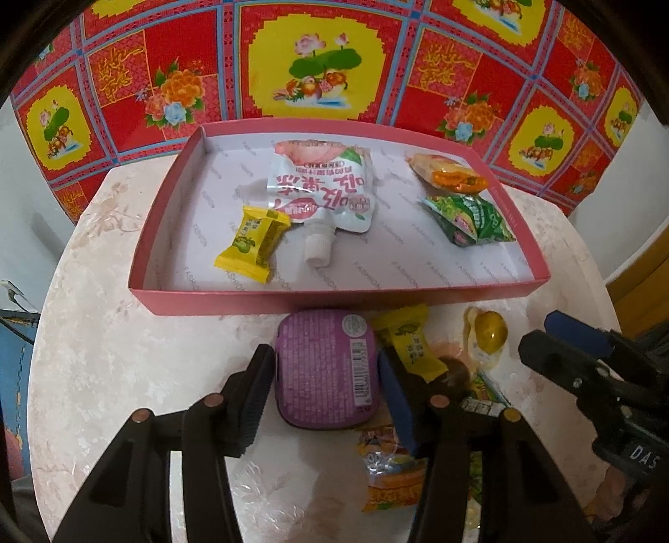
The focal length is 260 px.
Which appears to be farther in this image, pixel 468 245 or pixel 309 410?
pixel 468 245

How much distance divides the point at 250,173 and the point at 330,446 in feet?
0.66

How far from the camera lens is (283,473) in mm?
97

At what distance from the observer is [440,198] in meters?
0.17

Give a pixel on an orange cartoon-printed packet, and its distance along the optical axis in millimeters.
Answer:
[389, 472], 87 millimeters

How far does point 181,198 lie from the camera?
0.16 m

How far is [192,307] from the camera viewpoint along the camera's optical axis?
0.12m

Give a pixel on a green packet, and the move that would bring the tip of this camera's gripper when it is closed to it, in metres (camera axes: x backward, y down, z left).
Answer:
(473,221), offset (-0.033, -0.082, -0.111)

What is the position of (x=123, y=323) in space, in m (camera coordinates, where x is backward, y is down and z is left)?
(-0.120, 0.024, 0.122)

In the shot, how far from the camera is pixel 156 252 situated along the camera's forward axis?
0.13 m

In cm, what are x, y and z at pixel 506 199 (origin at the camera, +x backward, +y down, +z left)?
(-18.4, -8.0, -17.1)

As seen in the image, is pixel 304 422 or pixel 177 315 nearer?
pixel 304 422

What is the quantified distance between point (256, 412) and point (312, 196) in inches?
4.85

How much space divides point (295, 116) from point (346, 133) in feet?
0.17

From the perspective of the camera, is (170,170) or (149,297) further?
(170,170)

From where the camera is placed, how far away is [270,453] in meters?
0.10

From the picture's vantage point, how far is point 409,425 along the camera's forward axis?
0.230ft

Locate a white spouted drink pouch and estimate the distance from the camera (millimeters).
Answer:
(322, 187), 151 millimeters

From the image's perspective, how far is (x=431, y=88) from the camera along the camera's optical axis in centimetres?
17.2

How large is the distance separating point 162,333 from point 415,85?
10.98 inches

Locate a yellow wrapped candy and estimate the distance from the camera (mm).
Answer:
(251,244), 136 mm
